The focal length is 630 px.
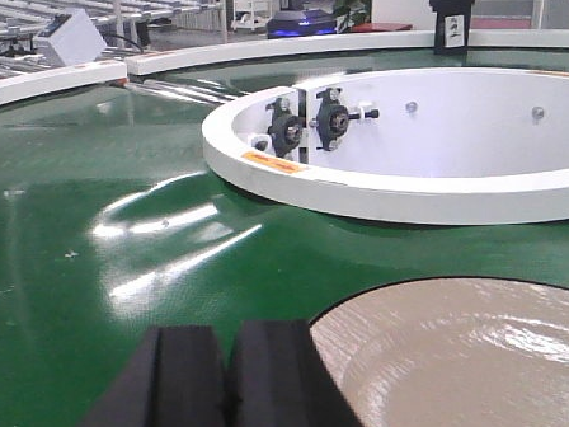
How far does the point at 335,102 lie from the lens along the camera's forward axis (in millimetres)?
1050

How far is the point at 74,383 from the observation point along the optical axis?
0.37m

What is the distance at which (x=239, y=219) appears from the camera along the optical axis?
2.000 ft

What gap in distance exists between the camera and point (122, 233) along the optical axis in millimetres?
581

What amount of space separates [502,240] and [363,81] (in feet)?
1.93

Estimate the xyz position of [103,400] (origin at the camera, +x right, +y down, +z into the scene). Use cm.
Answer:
(-2.7, 2.8, 9.3)

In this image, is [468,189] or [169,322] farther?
[468,189]

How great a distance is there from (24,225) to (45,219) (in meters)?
0.02

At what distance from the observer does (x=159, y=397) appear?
0.10 m

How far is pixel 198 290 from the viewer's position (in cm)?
48.0

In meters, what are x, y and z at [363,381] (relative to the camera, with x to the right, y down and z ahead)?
(0.041, 0.088, 0.337)

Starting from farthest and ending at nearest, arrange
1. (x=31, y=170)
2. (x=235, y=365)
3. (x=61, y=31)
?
(x=61, y=31)
(x=31, y=170)
(x=235, y=365)

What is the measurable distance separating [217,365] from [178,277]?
0.40 meters

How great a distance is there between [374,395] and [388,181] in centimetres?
29.1

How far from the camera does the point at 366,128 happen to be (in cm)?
110.2

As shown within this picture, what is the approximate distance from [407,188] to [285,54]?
41.05 inches

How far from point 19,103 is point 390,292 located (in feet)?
3.19

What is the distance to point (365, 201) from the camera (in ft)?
1.92

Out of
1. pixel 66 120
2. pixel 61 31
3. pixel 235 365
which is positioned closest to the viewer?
pixel 235 365

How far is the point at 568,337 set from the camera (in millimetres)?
363

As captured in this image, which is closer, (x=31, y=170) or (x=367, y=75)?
(x=31, y=170)

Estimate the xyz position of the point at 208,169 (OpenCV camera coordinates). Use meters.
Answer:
(-0.091, -0.053, 0.752)

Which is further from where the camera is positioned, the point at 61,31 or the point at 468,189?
the point at 61,31
